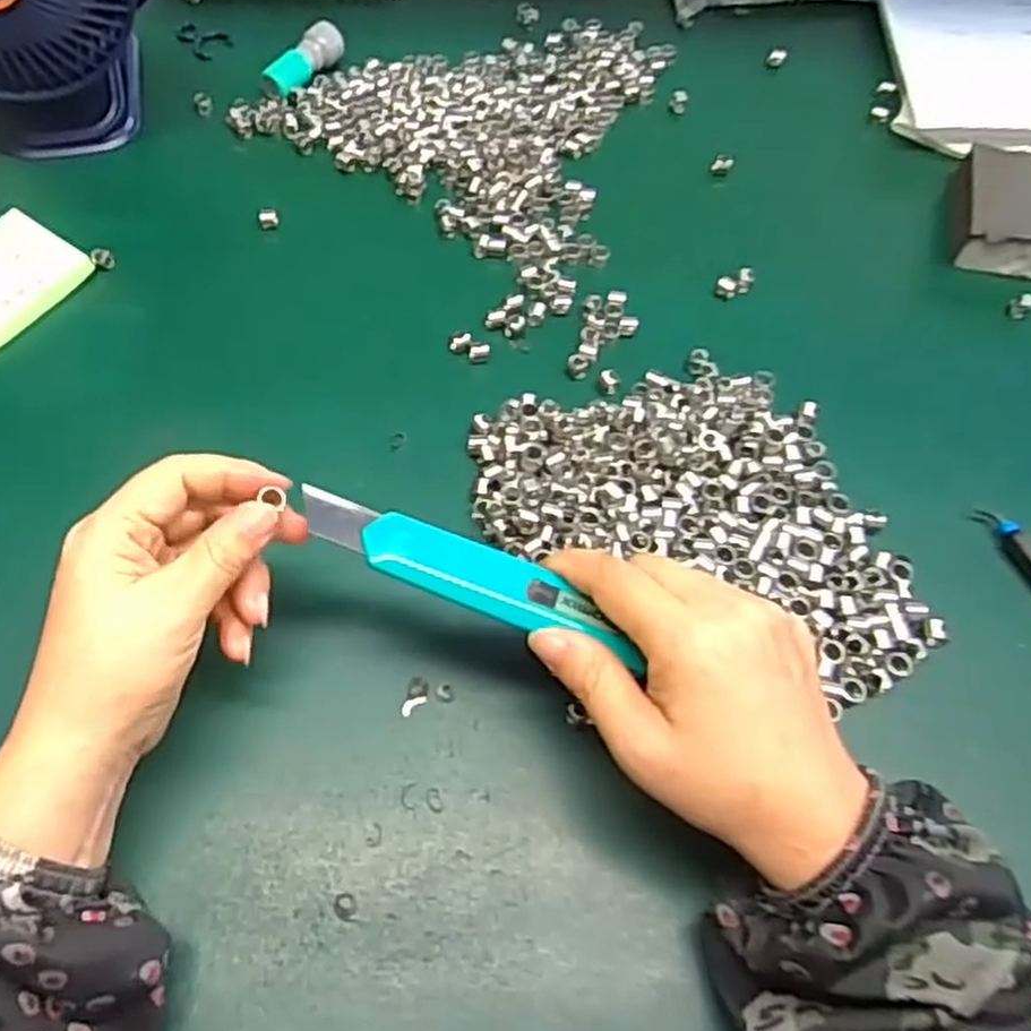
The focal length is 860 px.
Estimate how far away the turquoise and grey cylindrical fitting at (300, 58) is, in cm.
55.7
